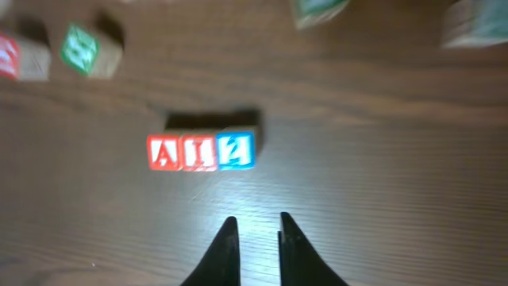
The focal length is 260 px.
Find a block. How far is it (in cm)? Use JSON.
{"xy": [90, 52], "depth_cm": 20.7}
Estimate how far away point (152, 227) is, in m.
0.269
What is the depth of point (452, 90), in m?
0.201
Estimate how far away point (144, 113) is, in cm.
24.4
